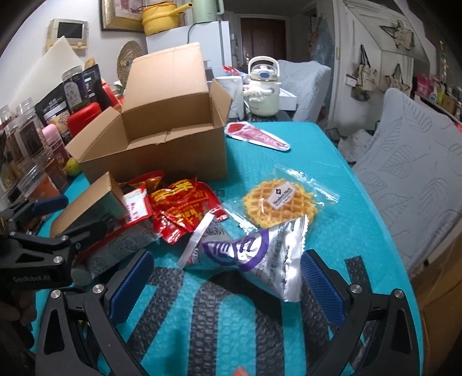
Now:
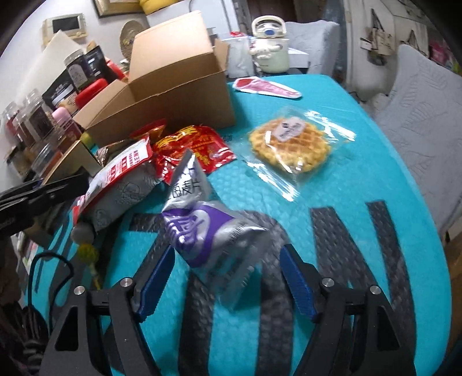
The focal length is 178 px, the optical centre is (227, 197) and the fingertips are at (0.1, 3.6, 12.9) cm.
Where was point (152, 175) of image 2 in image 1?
[150, 230]
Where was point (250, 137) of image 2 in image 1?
[245, 202]
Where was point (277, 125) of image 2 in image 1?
[271, 191]
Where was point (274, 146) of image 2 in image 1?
[268, 214]
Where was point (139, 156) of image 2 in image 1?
[138, 211]
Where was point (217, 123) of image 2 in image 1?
[211, 177]
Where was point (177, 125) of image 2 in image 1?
[172, 176]
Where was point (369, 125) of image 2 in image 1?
[353, 181]
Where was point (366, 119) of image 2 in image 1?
[350, 175]
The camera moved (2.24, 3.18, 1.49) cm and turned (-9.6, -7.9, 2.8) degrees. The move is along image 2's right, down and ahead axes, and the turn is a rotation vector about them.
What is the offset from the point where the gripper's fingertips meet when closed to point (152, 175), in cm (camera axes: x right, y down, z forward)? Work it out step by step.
Same point in image 1: (150, 230)
Lens distortion: small
With the camera's turn undone = (150, 230) rotated by (9.6, 7.9, -2.8) degrees = (180, 202)
Disparity in x = 180 - 152 = 28 px
Pixels from centre = 180 - 227 = -47 px
Depth = (focal length * move right - pixels from centre * move ahead) / disparity = (178 * 2.24 - (-47) * 1.49) / 28 = (398.72 - (-70.03)) / 28 = 468.75 / 28 = 16.7 cm
Right of the camera: about -7.5 cm
Down from the camera: about -2.3 cm
Offset = (right, down, depth) - fingertips = (-7.5, -2.3, 16.7) - (0.1, 3.6, 12.9) = (-7.6, -5.9, 3.8) cm
Between the fingers? no
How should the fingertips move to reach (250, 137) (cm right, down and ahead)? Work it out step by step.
Same point in image 1: (245, 202)
Lens distortion: too large to triangulate
Estimated depth: about 19.0 cm
Right of the camera: about 2.6 cm
Down from the camera: about -6.7 cm
Offset = (right, down, depth) - fingertips = (2.6, -6.7, 19.0) - (0.1, 3.6, 12.9) = (2.5, -10.3, 6.1) cm
Between the fingers? no
